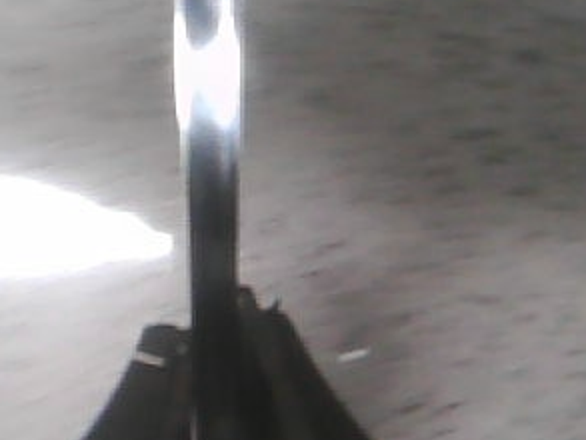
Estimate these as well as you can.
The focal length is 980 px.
The camera sees the spoon at <205, 31> at a depth of 0.096 m.
The real-world distance between the surface at <495, 53> and the spoon at <205, 31> is approximately 0.105 m.
Seen from the camera, the surface at <163, 97> lies at a depth of 0.185 m.
From the viewpoint of this photo, the surface at <327, 417> is 0.092 m away.
